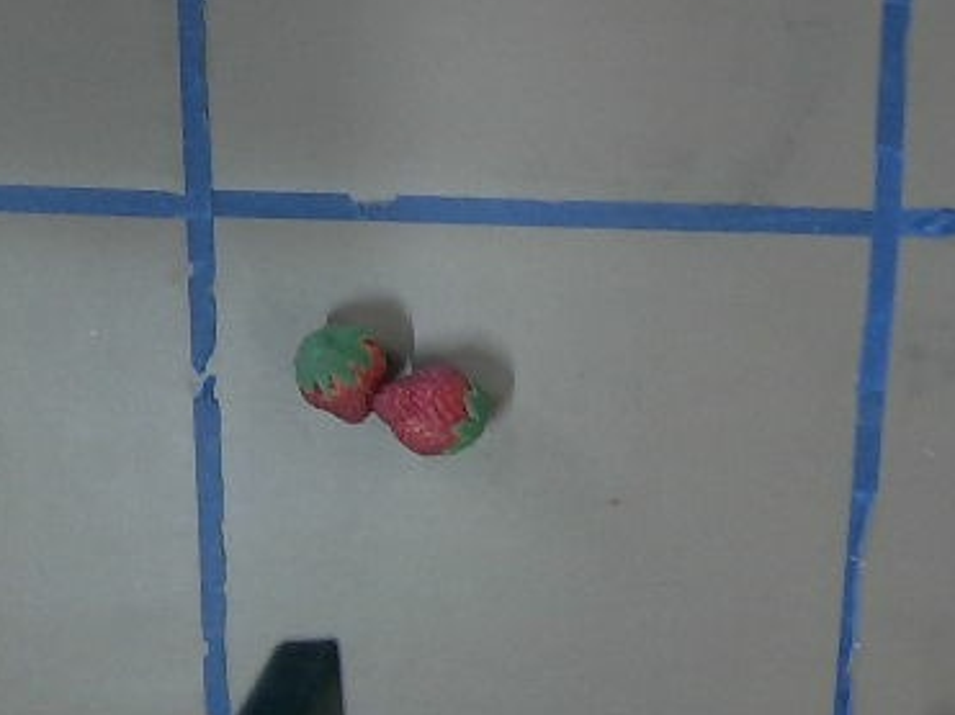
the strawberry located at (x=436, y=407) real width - 3.2 cm
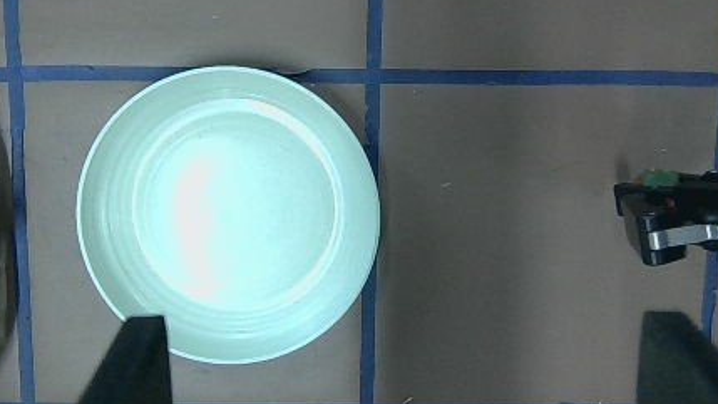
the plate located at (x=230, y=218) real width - 19.5 cm
